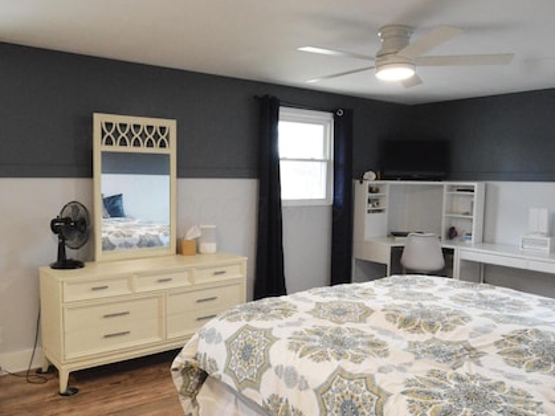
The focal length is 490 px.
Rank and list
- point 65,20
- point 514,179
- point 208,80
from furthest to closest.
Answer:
point 514,179
point 208,80
point 65,20

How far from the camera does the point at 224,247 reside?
4.53 m

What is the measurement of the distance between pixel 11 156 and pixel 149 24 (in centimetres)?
141

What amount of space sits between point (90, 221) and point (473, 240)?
3724 mm

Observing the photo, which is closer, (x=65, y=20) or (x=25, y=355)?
(x=65, y=20)

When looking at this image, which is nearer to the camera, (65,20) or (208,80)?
(65,20)

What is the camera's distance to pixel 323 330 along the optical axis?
7.60 feet

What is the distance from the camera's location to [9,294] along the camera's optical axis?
344 centimetres

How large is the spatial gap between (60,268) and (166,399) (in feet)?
3.80

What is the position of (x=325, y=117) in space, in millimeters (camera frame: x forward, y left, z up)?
(5201, -494, 950)

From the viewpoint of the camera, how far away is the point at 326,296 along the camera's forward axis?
2.94 metres

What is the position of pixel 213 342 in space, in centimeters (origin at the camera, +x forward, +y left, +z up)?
(240, 31, -66)

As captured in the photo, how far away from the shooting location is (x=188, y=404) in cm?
254

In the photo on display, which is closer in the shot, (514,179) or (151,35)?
(151,35)

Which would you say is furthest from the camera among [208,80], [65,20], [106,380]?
[208,80]

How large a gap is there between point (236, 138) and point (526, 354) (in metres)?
3.10

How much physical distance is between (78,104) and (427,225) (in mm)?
4042

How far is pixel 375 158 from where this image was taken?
5737mm

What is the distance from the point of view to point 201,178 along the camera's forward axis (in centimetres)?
433

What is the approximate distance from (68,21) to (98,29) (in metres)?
0.19

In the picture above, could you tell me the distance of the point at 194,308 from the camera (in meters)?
3.74

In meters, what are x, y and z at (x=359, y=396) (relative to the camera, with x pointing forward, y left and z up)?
(1.77, -0.29, -0.67)

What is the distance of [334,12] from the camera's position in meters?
2.67
